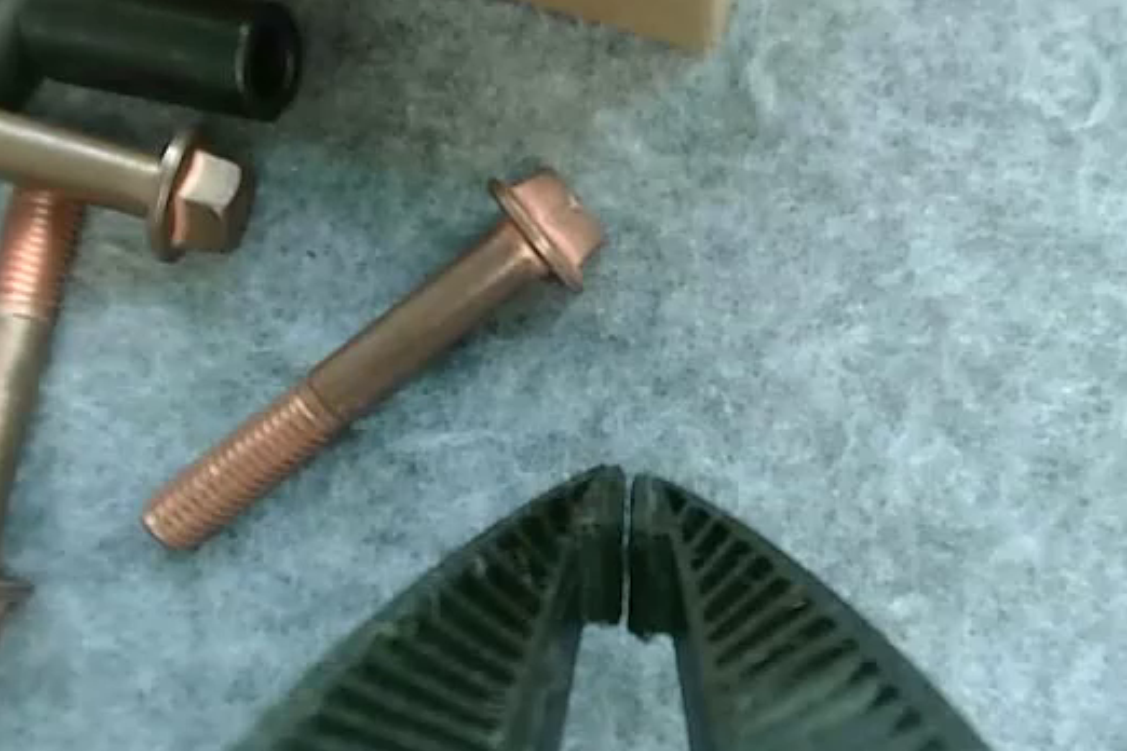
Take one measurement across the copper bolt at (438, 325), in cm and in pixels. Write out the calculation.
Real size: about 7.2 cm
Edge pixels: (209, 538), (576, 198)
Size in pixels = sqrt((576 - 209)^2 + (538 - 198)^2) = 500 px
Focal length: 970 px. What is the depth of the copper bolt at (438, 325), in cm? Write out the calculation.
Depth = focal length * real size / size in pixels = 970 * 7.2 / 500 = 14.0 cm
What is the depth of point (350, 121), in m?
0.156
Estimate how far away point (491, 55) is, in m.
0.158
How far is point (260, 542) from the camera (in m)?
0.141
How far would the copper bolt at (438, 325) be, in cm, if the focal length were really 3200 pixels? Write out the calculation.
Depth = focal length * real size / size in pixels = 3200 * 7.2 / 500 = 46.1 cm
